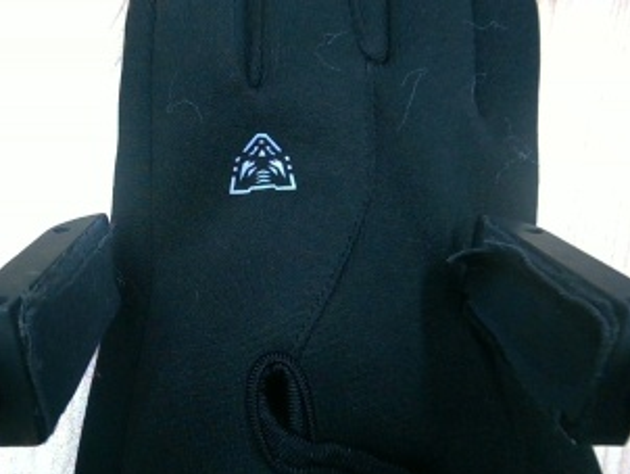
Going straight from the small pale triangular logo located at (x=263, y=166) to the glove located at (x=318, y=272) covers 3 cm.
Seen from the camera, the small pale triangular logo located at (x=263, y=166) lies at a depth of 10 cm.
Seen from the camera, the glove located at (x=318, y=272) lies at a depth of 10 cm.
